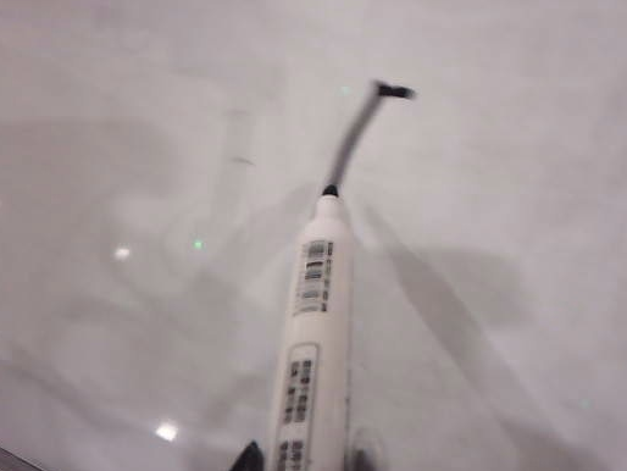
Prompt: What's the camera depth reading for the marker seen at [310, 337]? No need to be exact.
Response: 11 cm

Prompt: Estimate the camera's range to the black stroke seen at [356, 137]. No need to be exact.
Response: 17 cm

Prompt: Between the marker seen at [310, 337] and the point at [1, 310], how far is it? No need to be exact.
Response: 21 cm

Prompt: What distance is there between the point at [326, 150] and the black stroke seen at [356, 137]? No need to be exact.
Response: 1 cm

